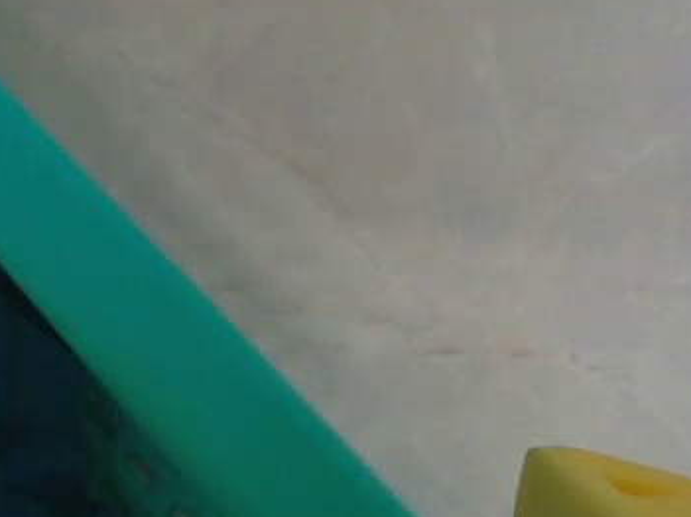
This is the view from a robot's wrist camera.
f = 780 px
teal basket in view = Yes
